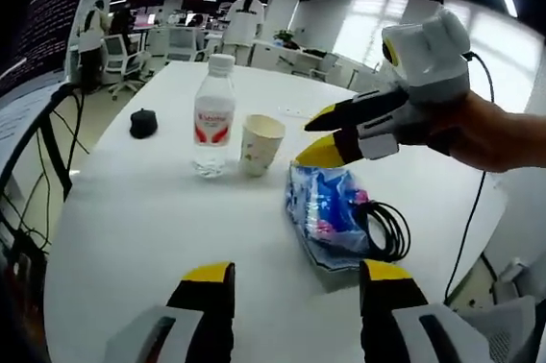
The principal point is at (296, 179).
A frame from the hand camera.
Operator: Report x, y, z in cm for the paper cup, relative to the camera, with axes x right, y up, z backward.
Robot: [-5.3, 2.8, -30.0]
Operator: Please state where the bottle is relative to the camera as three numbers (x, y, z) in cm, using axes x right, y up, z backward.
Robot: [-9.9, 8.8, -21.9]
